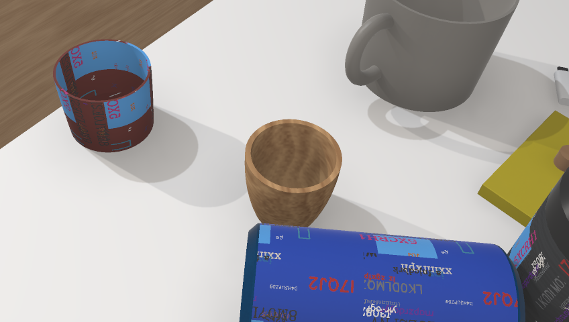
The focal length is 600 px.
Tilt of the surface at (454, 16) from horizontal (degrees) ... 87
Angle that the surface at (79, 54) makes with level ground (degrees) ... 89
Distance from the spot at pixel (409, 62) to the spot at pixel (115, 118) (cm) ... 19
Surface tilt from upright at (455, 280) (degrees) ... 87
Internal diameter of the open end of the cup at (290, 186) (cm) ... 5
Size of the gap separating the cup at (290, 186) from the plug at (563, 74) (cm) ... 20
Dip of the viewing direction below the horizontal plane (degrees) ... 49
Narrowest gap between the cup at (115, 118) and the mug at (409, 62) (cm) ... 12
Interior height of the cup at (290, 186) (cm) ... 4
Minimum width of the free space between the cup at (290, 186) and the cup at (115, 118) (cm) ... 7
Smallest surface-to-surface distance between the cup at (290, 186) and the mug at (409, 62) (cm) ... 7
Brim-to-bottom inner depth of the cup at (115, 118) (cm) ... 4
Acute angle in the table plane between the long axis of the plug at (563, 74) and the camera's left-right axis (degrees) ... 79
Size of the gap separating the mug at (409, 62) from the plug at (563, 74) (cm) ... 6
